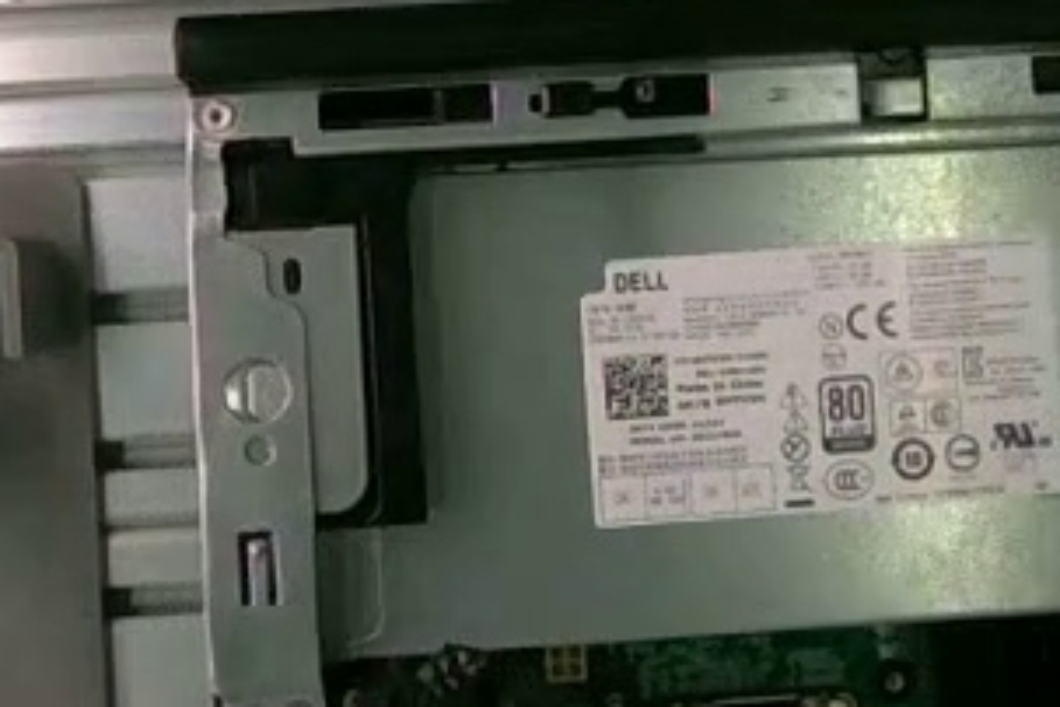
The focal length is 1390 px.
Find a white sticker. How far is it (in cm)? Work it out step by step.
Location: (764, 379)
Edge pixels: (585, 395), (1056, 363)
Apparent size = √((1056 - 585)² + (395 - 363)²) = 472 px
True size ≈ 7.7 cm
Depth = focal length × true size / apparent size = 1390 × 7.7 / 472 = 22.7 cm
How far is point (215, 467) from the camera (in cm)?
20.7
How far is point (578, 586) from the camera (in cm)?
22.1
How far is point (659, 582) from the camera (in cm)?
22.1
